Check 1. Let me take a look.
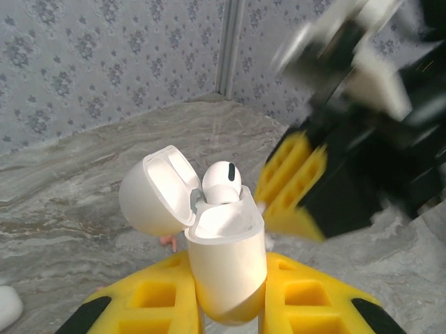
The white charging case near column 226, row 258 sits 6.4 cm from the camera.
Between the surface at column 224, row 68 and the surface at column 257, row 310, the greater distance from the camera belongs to the surface at column 224, row 68.
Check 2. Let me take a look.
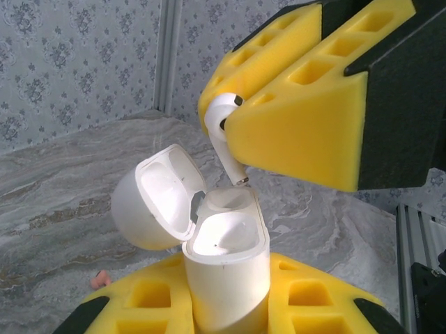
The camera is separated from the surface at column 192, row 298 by 6.4 cm.
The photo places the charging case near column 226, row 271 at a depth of 5.8 cm.
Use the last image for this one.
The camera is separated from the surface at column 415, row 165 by 8.6 cm.
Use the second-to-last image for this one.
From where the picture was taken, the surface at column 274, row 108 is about 83.6 cm away.
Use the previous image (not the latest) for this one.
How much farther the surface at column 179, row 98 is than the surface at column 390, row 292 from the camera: 43.5 cm.
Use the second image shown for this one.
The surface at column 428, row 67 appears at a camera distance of 6.9 cm.
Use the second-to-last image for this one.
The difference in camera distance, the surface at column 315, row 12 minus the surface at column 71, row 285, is 34.3 cm.
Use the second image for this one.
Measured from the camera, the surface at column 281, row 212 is 53.5 cm away.
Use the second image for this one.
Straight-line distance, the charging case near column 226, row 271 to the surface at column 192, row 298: 1.4 cm.
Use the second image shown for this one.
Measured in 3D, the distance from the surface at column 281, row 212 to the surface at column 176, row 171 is 47.2 cm.
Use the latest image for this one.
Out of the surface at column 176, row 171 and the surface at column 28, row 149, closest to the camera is the surface at column 176, row 171.
